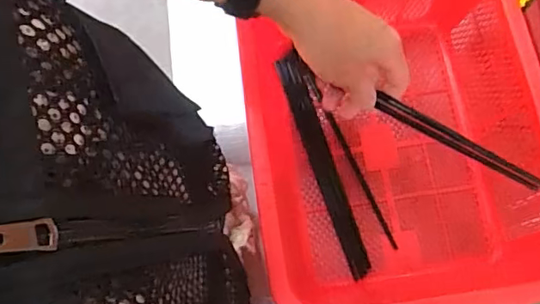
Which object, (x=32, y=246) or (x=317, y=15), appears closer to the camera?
(x=32, y=246)

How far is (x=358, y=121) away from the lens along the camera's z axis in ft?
1.792

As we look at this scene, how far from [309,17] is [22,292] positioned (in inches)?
11.66

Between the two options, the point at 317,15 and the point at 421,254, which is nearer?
the point at 317,15

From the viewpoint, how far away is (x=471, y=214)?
1.696 feet

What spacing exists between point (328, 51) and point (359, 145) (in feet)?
0.527

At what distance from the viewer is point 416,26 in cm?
55.4

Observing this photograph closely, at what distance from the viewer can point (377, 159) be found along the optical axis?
1.774ft

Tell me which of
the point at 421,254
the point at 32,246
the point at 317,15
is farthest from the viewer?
the point at 421,254

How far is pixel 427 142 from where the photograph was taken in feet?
1.790

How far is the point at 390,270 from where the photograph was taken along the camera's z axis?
50.2 cm

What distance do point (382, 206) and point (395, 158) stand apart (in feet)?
0.174

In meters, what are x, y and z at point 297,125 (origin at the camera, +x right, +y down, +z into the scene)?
(0.029, -0.028, 0.549)

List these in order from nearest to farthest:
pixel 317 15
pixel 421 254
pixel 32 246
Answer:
1. pixel 32 246
2. pixel 317 15
3. pixel 421 254

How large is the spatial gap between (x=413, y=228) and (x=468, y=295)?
0.390ft

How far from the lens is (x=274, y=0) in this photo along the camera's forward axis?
0.370 m

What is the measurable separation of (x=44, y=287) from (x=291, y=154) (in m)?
0.399

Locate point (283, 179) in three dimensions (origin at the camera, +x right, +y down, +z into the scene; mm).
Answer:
(14, 28, 535)

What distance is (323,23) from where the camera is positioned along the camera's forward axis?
1.306ft

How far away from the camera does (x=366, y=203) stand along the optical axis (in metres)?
0.529

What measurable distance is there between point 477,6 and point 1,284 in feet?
1.646

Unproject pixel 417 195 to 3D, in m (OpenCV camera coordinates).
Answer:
(0.149, 0.044, 0.530)
